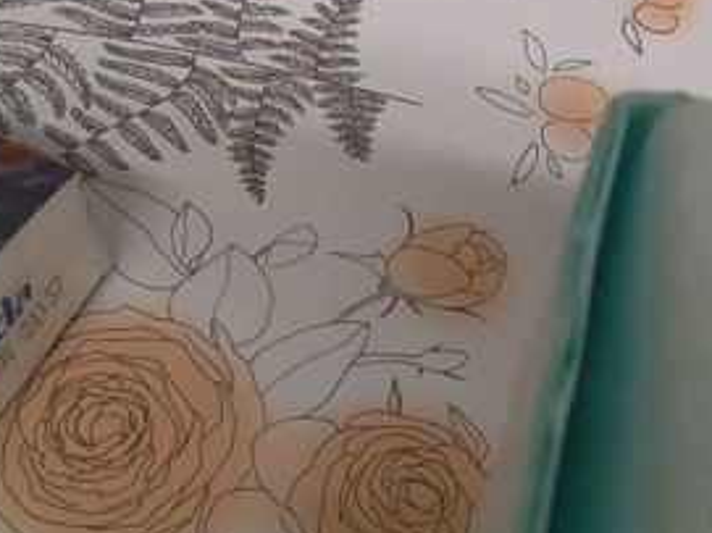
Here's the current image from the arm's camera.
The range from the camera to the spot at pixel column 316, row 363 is 15.4 centimeters.
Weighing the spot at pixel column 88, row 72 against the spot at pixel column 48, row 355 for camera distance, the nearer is the spot at pixel column 48, row 355.
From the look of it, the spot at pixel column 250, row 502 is 14.2 centimeters from the camera.
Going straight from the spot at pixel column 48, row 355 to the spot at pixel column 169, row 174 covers 3.7 centimeters.
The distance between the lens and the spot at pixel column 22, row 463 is 14.4 centimeters.
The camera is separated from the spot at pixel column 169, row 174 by 17.2 centimeters.
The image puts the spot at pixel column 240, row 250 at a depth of 16.5 centimeters.
